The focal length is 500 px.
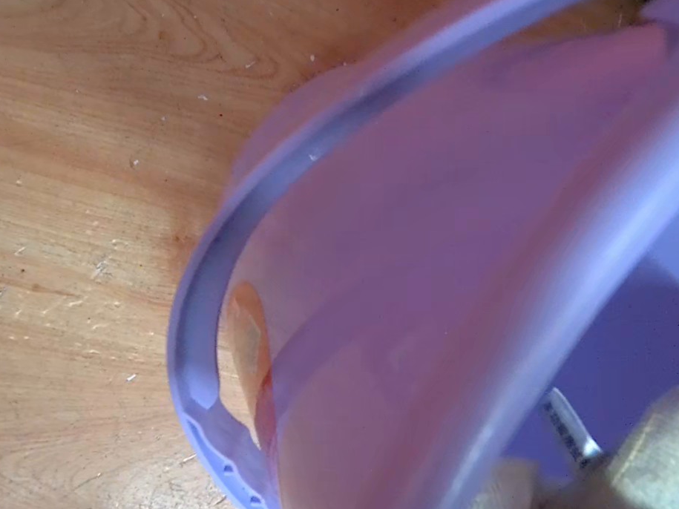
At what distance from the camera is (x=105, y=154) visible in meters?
0.249

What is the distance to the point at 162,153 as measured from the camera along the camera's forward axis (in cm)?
25.6

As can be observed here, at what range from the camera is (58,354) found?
0.241m

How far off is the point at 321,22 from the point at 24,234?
180 mm

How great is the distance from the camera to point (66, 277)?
0.243 metres

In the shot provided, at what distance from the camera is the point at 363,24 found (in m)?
0.286

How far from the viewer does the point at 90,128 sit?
248mm

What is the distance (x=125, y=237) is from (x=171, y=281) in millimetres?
30

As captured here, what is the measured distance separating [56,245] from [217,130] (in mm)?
94

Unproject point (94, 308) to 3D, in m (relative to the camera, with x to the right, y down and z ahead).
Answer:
(-0.121, 0.026, 0.246)

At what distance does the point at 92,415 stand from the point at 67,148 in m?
0.123

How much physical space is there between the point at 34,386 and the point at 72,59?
0.484 ft

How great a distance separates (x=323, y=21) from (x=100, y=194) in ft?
0.470

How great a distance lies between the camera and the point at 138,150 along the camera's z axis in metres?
0.253

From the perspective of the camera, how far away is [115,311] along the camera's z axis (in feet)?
0.814

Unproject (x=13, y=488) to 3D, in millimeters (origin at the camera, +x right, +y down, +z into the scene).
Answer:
(-159, 107, 234)

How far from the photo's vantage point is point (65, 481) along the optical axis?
24.0cm

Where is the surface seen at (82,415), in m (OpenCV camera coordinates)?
(-0.128, 0.076, 0.243)
